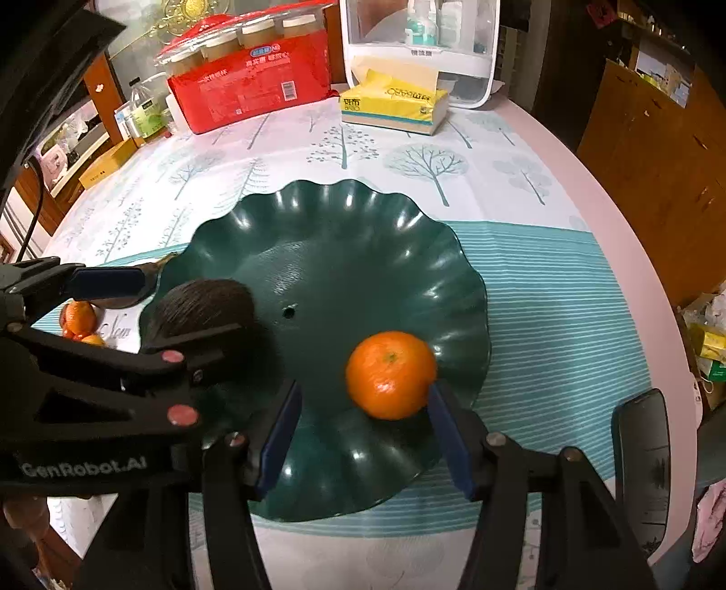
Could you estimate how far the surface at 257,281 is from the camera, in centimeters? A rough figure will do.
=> 19
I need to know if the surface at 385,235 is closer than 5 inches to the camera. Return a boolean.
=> false
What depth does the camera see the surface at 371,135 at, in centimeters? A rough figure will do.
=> 31
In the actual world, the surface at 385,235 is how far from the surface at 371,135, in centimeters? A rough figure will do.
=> 21
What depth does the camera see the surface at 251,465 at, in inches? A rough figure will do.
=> 3
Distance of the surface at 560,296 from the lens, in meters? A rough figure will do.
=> 0.18
